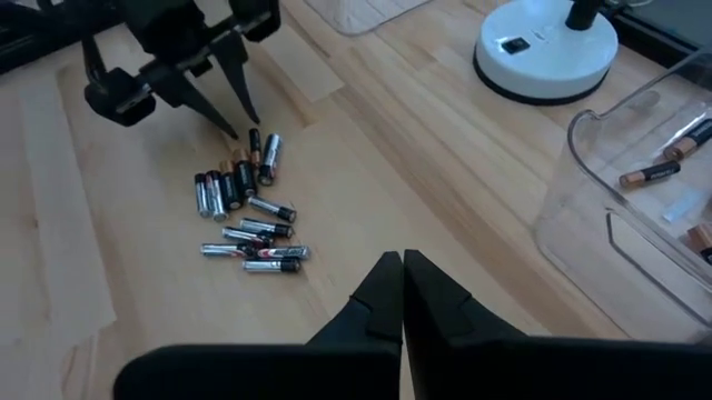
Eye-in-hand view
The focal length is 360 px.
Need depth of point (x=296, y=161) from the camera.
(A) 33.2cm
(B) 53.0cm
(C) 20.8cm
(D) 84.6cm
A
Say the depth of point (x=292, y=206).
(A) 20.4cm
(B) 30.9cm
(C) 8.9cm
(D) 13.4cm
B
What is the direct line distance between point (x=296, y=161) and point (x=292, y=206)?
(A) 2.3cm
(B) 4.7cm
B
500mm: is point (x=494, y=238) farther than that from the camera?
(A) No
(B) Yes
A
